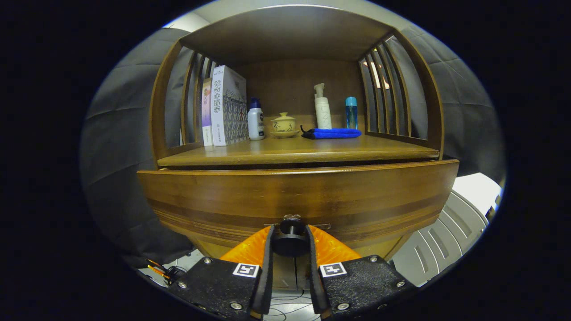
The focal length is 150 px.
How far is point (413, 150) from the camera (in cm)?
17.5
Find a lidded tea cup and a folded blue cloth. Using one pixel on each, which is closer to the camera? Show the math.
Lidded tea cup: at (284, 124), depth ~ 37.8 cm
Folded blue cloth: at (332, 133), depth ~ 33.6 cm
Compare the depths: 33.6 < 37.8
Closer: folded blue cloth
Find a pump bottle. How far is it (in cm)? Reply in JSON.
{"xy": [322, 109], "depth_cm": 39.5}
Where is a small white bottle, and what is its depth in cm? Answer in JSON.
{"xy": [255, 120], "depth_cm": 36.4}
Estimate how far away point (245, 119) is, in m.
0.429
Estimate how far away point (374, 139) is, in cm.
31.2
